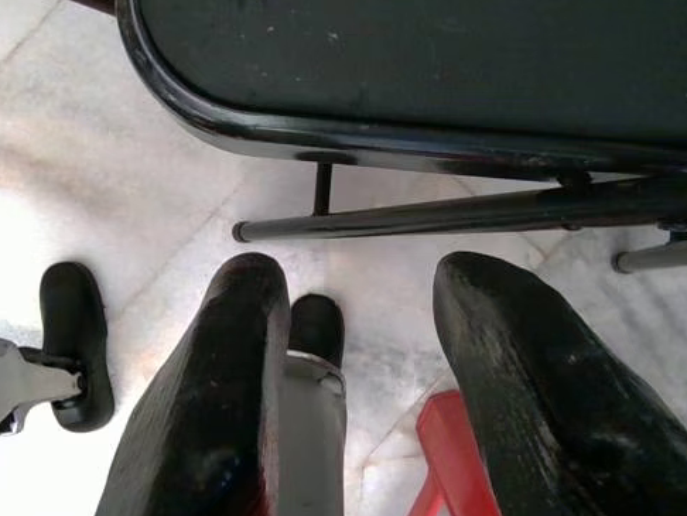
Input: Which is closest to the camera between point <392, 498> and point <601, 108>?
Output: point <601, 108>
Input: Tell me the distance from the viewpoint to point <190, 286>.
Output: 654 millimeters
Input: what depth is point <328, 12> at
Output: 238 millimeters
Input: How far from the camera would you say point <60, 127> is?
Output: 646 millimeters
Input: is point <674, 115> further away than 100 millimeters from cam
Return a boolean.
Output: true
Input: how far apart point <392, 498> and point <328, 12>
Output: 570 millimeters
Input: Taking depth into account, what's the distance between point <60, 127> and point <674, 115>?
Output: 627 millimeters
